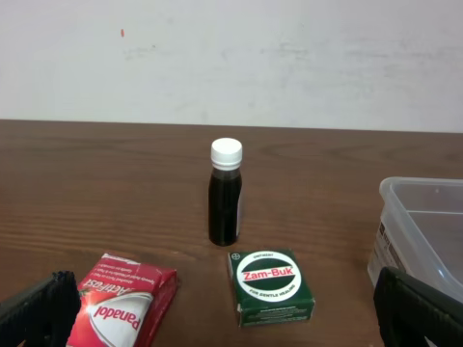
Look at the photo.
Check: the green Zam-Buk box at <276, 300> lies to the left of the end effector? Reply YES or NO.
NO

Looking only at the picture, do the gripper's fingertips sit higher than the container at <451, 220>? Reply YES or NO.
NO.

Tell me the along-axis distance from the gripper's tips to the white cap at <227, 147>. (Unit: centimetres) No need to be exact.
About 20cm along the axis.

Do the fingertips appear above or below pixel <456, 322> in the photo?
The fingertips appear above pixel <456, 322> in the photo.

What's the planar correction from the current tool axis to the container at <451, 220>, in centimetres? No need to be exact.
The in-plane displacement from the gripper axis to the container at <451, 220> amounts to 21cm to the right and 9cm down.

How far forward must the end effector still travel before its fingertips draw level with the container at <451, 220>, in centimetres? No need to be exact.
17cm along the approach axis.

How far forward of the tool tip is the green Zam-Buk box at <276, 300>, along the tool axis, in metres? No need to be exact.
0.11m ahead.

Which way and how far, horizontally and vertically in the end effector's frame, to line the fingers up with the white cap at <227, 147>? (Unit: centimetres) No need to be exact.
The gripper should go 1cm to the right and 3cm down.

